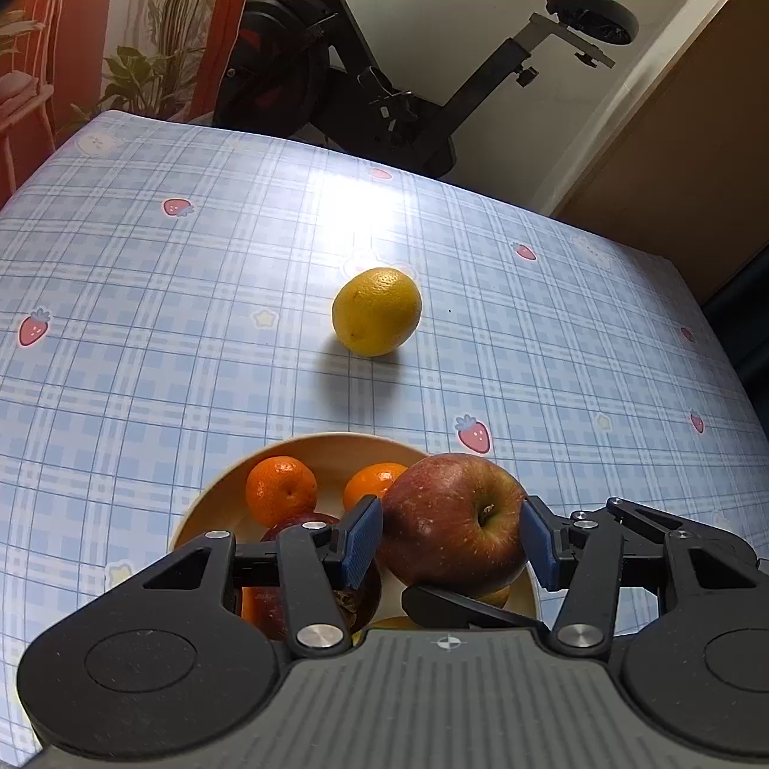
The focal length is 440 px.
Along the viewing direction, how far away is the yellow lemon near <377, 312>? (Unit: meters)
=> It's about 0.242 meters away.
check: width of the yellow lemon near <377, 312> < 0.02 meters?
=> no
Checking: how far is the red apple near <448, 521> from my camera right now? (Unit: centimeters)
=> Somewhere near 12.9 centimeters.
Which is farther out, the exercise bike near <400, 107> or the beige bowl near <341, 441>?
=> The exercise bike.
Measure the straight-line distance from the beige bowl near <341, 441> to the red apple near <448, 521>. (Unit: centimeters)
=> Roughly 9.1 centimeters in a straight line.
